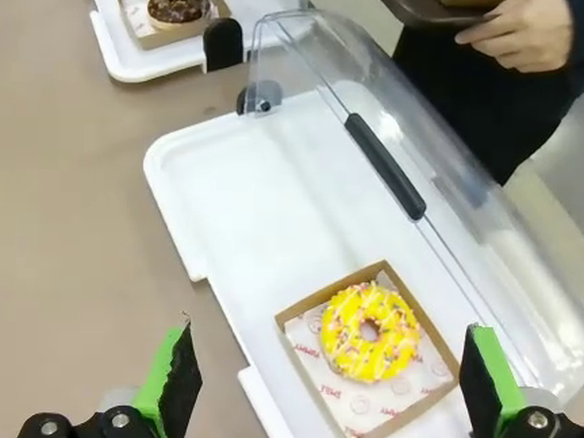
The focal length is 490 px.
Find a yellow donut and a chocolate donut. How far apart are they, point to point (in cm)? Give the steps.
Yellow donut: at (362, 360), depth ~ 42.5 cm
Chocolate donut: at (173, 6), depth ~ 65.8 cm
Gap across the image ~ 50.0 cm
Depth gap = 65.8 - 42.5 = 23.3 cm
Distance = sqrt(gap across the image**2 + depth gap**2) = sqrt(50.0**2 + 23.3**2) = 55.2 cm
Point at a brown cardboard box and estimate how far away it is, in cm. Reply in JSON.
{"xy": [314, 375], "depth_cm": 43.3}
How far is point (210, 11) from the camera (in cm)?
67.6
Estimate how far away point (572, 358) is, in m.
0.317
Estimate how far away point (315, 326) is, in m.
0.456
